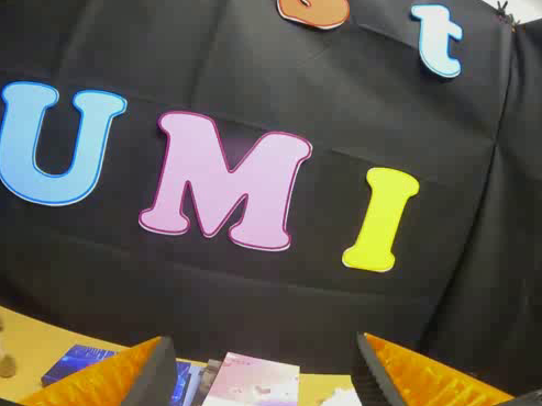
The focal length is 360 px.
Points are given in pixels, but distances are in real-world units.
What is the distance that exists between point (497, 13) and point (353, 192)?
104.3 centimetres

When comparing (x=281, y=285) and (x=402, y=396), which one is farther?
(x=281, y=285)

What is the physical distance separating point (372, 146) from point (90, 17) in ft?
2.838

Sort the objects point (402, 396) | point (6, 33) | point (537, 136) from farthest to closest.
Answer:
point (537, 136), point (6, 33), point (402, 396)

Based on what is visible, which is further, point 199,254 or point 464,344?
point 464,344

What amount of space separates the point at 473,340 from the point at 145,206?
1116 mm

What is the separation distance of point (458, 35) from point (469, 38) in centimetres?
5.4

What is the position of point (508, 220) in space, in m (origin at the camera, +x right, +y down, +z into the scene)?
(0.795, 0.069, 1.023)

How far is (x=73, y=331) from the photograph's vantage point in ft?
2.634

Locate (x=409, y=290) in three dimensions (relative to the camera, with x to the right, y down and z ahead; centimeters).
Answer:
(40.5, 29.5, 97.5)

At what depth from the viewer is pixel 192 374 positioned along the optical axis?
2.057 ft

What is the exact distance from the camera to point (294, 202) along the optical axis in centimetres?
88.3

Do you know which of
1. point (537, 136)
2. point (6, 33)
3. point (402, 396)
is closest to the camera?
point (402, 396)

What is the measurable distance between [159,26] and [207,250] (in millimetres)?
664

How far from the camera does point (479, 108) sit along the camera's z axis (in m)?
0.990

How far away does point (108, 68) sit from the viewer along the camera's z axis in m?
0.777

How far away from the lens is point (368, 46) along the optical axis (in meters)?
0.903

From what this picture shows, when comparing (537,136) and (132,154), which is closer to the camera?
(132,154)

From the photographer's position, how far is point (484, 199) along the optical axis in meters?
1.014

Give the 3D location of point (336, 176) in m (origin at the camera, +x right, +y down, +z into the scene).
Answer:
(0.167, -0.078, 0.902)

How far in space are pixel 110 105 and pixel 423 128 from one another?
0.843 meters

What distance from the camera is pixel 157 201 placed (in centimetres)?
81.4

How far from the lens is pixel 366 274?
3.079 ft
